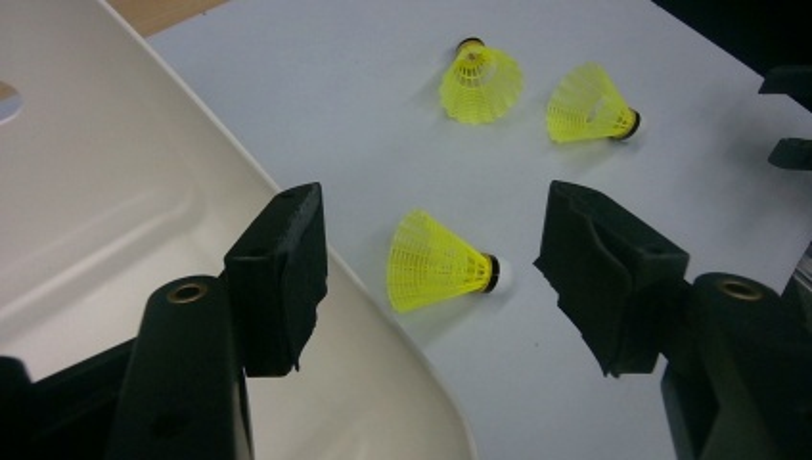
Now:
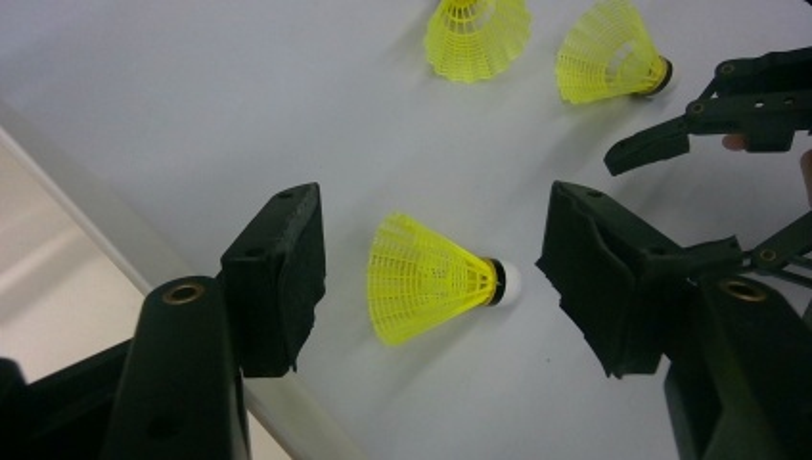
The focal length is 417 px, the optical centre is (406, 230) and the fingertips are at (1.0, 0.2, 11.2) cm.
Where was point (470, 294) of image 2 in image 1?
[468, 280]
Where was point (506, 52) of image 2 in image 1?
[505, 101]
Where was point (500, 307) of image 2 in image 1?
[494, 295]
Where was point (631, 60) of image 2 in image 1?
[605, 110]
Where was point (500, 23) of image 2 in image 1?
[500, 80]
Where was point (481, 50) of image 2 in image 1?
[485, 100]
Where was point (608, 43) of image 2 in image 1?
[586, 97]
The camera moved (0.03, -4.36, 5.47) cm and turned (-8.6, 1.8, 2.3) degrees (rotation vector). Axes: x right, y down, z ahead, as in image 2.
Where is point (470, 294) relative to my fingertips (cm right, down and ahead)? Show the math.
Same point in image 1: (468, 280)
Lens distortion: small
With the camera's turn undone = (468, 280) rotated by (8.6, -1.8, -2.3) degrees = (455, 215)
Shift in y = 215 - 294 = -79 px
Pixels from centre = 215 - 230 = -15 px
Depth = (focal length * move down - pixels from centre * move ahead) / shift = (417 * (-4.36) - (-15) * 5.47) / (-79) = (-1818.12 - (-82.05)) / (-79) = -1736.07 / (-79) = 22.0 cm
Right of the camera = (x - centre x) * depth / focal length = (470 - 406) * 22.0 / 417 = 3.4 cm
Down from the camera = (y - centre y) * depth / focal length = (294 - 230) * 22.0 / 417 = 3.4 cm
From the fingertips = (right, down, depth) - fingertips = (3.4, 3.4, 22.0) - (1.0, 0.2, 11.2) = (2.4, 3.2, 10.8) cm
Would the fingertips close on that exact spot? no
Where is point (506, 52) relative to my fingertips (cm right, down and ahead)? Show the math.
Same point in image 1: (505, 101)
Lens distortion: small
With the camera's turn undone = (505, 101) rotated by (8.6, -1.8, -2.3) degrees = (490, 26)
Shift in y = 26 - 52 = -26 px
Pixels from centre = 26 - 230 = -204 px
Depth = (focal length * move down - pixels from centre * move ahead) / shift = (417 * (-4.36) - (-204) * 5.47) / (-26) = (-1818.12 - (-1115.88)) / (-26) = -702.24 / (-26) = 27.0 cm
Right of the camera = (x - centre x) * depth / focal length = (506 - 406) * 27.0 / 417 = 6.5 cm
Down from the camera = (y - centre y) * depth / focal length = (52 - 230) * 27.0 / 417 = -11.5 cm
From the fingertips = (right, down, depth) - fingertips = (6.5, -11.5, 27.0) - (1.0, 0.2, 11.2) = (5.5, -11.7, 15.8) cm
Would the fingertips close on that exact spot? no
